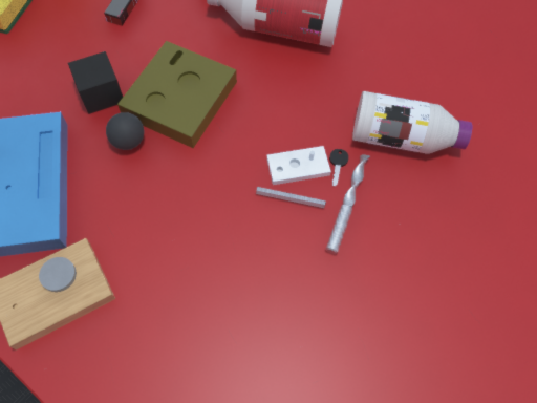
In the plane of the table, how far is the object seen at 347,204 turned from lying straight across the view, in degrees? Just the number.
69

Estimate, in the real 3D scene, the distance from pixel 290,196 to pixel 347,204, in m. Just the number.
0.060

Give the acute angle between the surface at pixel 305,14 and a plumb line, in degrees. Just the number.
38

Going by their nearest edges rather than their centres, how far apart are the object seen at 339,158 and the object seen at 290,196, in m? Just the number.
0.021

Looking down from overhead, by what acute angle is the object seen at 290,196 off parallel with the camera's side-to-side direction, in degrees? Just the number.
12

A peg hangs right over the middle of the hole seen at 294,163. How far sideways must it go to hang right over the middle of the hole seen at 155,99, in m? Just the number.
0.168

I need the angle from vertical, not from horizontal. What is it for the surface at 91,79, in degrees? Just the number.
90

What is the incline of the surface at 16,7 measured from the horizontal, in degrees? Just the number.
89

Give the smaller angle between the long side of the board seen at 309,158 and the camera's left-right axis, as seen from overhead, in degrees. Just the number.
11

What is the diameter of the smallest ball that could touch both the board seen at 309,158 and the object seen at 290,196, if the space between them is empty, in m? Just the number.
0.007

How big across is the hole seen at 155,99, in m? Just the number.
0.021

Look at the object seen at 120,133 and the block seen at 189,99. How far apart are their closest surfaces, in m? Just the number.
0.005

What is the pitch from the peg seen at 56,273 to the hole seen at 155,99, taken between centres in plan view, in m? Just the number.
0.213

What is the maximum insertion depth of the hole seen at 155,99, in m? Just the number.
0.004

